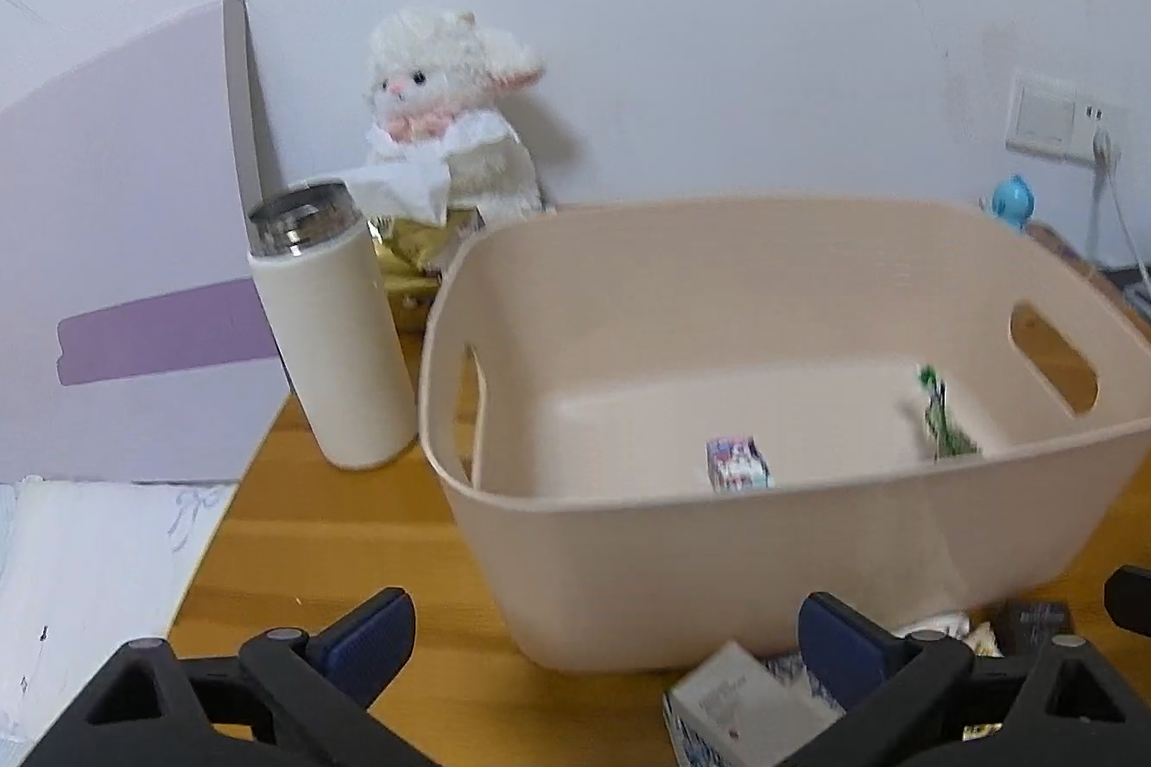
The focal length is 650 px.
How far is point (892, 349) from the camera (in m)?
0.38
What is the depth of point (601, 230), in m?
0.32
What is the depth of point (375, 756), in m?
0.06
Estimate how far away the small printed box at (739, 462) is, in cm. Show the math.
Actual size ≈ 2.8 cm
Edge pixels: (707, 467), (764, 459)
Size in the image = sqrt((764 - 707)^2 + (467 - 459)^2) = 58 px
Distance from the camera = focal length * actual size / size in the image = 650 * 2.8 / 58 = 31.4 cm
